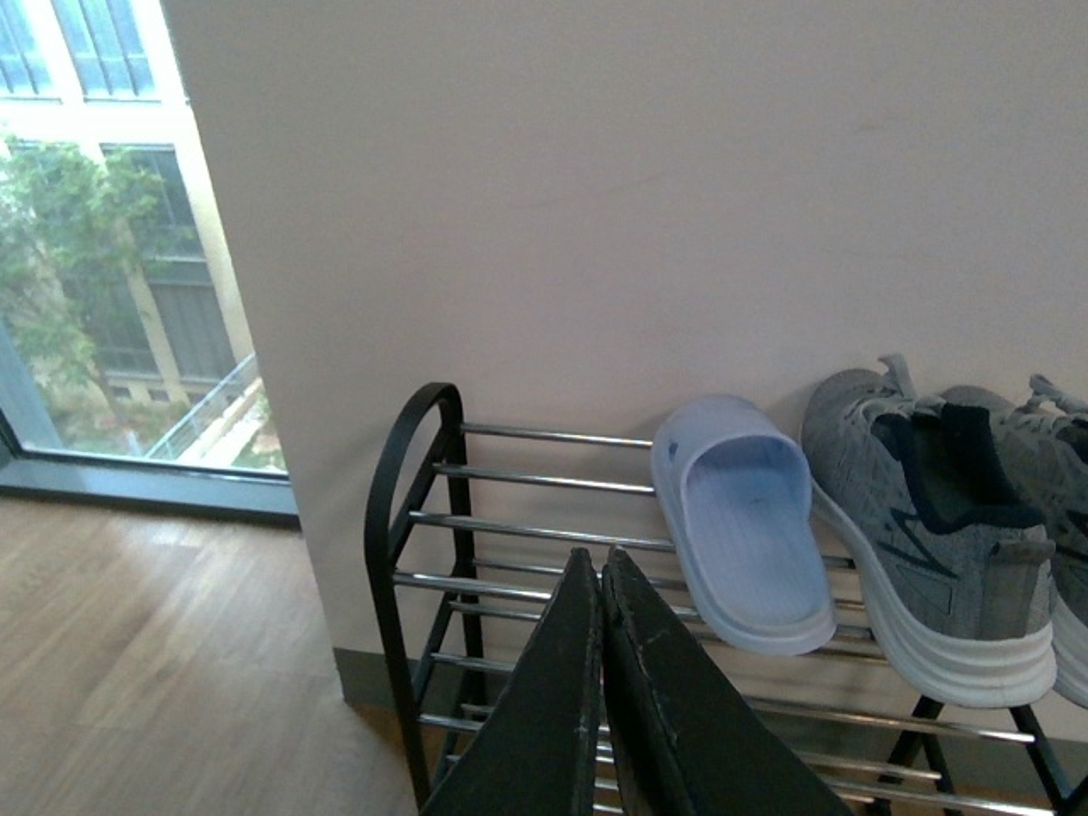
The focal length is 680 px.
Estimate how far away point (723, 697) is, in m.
0.069
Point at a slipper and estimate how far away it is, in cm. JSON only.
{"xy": [731, 475], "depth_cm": 48.0}
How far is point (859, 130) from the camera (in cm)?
45.5
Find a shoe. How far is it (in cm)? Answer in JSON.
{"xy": [949, 551], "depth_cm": 32.3}
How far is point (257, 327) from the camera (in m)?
0.601
